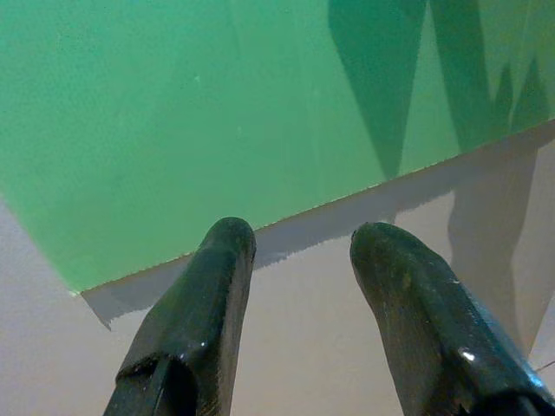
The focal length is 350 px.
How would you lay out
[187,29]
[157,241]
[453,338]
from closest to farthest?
[453,338]
[187,29]
[157,241]

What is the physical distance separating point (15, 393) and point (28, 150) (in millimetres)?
210

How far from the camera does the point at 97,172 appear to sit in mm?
220

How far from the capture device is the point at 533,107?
0.34m

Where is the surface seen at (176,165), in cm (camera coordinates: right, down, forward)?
(-6.9, -2.8, 23.5)

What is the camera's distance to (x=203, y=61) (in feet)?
0.70

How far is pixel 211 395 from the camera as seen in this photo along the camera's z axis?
0.06 m

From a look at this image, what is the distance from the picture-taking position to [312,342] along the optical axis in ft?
1.26

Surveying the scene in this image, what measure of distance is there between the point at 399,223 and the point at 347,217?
0.211ft

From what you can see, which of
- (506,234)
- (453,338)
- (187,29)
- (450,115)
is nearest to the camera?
(453,338)

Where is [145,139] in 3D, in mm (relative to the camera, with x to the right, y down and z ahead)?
(-85, -43, 221)

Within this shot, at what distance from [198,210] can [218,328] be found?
0.20 m

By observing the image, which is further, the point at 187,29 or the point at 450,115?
the point at 450,115

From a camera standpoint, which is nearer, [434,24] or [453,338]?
[453,338]

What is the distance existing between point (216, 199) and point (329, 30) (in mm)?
137

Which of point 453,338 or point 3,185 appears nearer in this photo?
point 453,338

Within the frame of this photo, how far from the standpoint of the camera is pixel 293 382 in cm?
40.4

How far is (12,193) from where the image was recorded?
0.687ft

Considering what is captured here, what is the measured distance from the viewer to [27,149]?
0.664 ft

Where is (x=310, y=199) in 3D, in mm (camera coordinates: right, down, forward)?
(24, -6, 283)

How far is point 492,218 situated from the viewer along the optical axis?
408 mm

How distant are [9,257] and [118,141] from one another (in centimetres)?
10.7

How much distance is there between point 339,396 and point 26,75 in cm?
46.1
